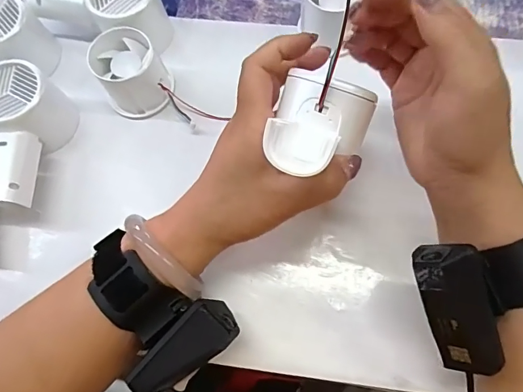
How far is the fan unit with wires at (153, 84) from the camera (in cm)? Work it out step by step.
Opposite edges: (100, 33), (193, 128)
Physical size ~ 11.0 cm
Apparent size = sqrt((193 - 100)**2 + (128 - 33)**2) = 133 px
Focal length ~ 410 px
Distance from the camera = focal length * physical size / apparent size = 410 * 11.0 / 133 = 33.9 cm
